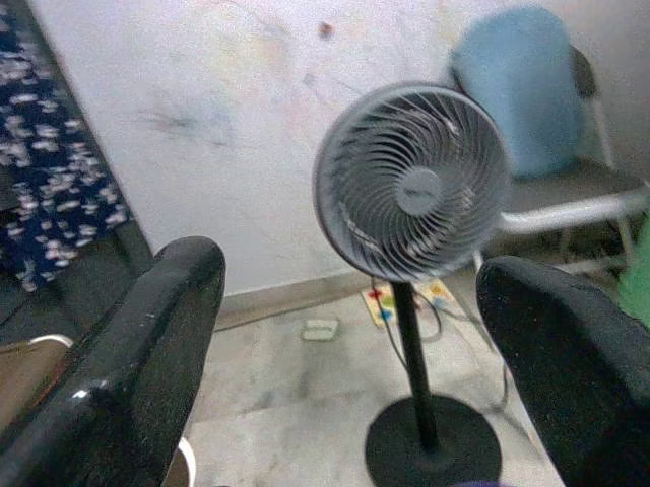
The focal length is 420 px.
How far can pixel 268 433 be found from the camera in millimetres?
993

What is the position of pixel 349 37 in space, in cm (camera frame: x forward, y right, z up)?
(110.5, 5.7, 56.0)

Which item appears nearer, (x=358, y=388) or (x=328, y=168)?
(x=328, y=168)

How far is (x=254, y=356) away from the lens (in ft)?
4.018

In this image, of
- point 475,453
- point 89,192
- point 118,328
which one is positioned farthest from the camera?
point 89,192

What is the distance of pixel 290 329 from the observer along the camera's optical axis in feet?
4.247

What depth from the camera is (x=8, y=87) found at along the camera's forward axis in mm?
839

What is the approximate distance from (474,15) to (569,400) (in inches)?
49.55

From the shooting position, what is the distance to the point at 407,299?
70.6 cm

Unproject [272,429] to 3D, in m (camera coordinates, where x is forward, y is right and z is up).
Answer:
(0.999, -0.136, -0.450)

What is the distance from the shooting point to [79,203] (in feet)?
3.201

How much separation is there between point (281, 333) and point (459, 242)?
0.842 m

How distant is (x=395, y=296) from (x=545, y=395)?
2.084 ft

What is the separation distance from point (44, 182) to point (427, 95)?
2.778ft

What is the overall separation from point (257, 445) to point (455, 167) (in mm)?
796

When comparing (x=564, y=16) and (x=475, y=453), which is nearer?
(x=475, y=453)

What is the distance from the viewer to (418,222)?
1.798 feet

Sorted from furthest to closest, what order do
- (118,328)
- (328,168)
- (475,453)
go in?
(475,453)
(328,168)
(118,328)

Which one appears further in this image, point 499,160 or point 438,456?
point 438,456

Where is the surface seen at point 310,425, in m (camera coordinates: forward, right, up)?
(0.988, -0.045, -0.435)

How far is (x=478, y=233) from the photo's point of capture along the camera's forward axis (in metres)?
0.560

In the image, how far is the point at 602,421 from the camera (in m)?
0.062

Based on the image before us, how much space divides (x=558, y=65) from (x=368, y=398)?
3.138ft
